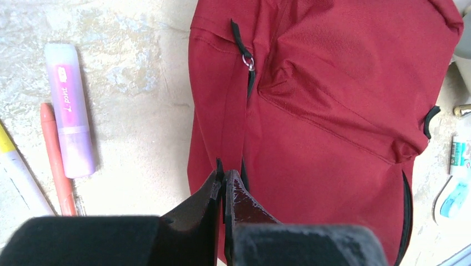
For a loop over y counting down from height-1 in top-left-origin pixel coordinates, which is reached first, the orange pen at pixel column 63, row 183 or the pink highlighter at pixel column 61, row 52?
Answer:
the orange pen
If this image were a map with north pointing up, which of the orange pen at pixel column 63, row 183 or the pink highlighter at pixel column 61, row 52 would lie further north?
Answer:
the pink highlighter
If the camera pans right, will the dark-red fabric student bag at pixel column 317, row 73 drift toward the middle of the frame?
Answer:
yes
